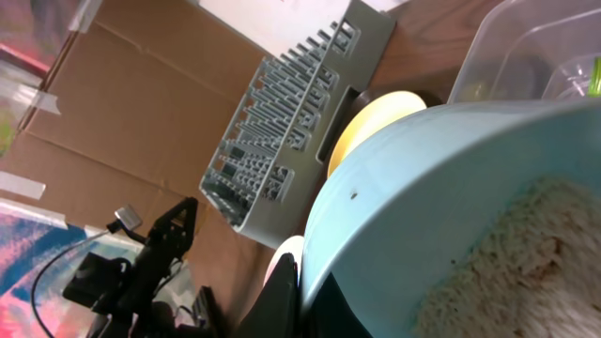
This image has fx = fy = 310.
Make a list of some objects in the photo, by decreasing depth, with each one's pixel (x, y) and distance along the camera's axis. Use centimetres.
cardboard box: [146, 95], 97.8 cm
gray plastic rack: [263, 174], 75.3 cm
yellow bowl: [389, 108], 45.0 cm
clear plastic container: [523, 49], 24.5 cm

